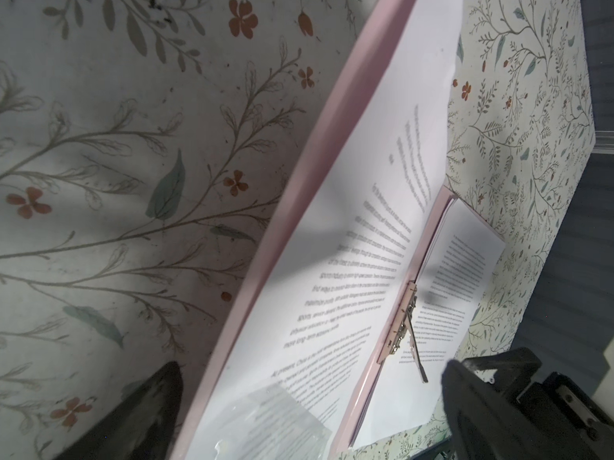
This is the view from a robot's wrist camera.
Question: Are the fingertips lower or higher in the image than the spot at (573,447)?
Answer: higher

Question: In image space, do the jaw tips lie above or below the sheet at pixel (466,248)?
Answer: below

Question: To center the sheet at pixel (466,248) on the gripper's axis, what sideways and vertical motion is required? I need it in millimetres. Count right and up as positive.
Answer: [216, -101]

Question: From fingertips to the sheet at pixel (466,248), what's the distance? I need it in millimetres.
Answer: 342

